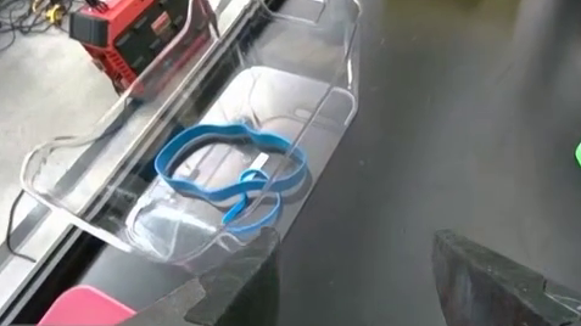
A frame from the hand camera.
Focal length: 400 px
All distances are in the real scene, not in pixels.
Measure how far pixel (130, 57) and pixel (480, 191) are from each other. Answer: 155.2 centimeters
Is distance camera to pixel (44, 29) smaller than 510 centimeters? Return a boolean. Answer: true
Let me know the depth of pixel (541, 248). Answer: 27.7 centimeters
depth from camera for pixel (45, 90) Answer: 199.3 centimeters
